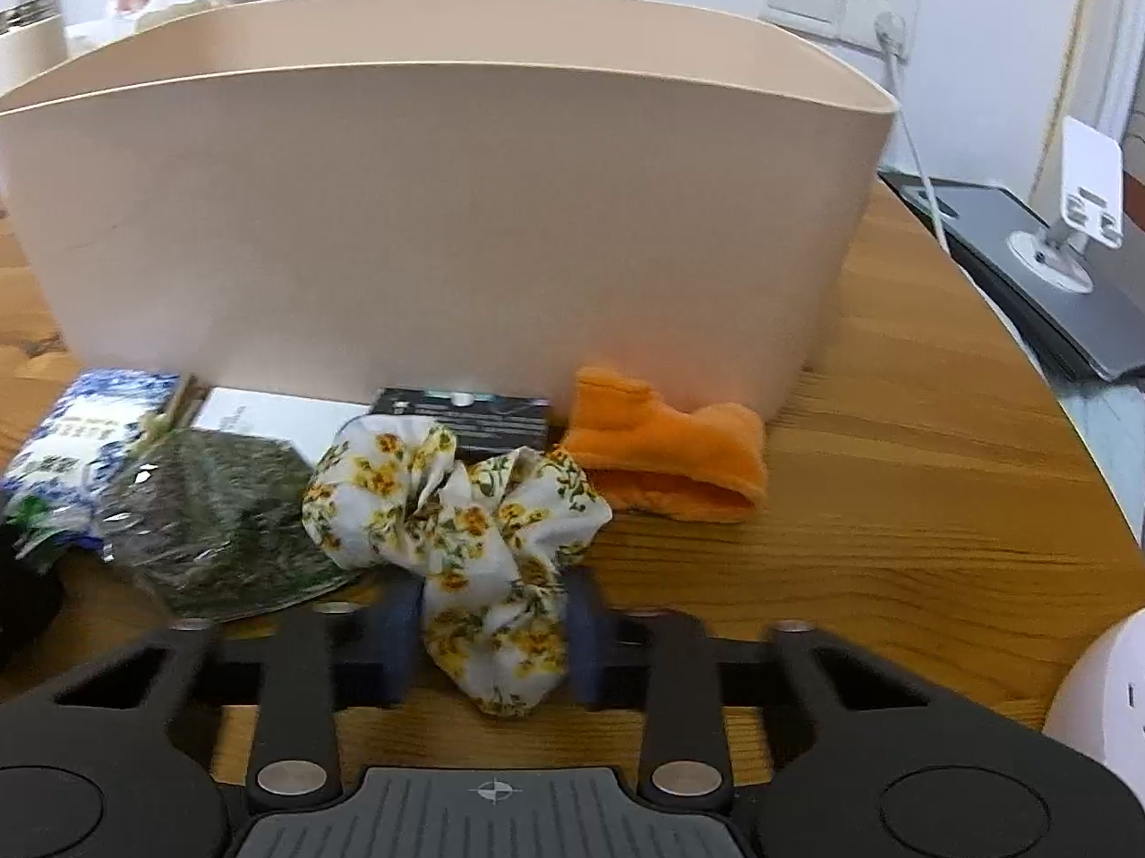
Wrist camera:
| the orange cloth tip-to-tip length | 6 cm |
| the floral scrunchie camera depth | 13 cm |
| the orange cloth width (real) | 3 cm |
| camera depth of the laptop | 46 cm |
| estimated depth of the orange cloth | 18 cm |
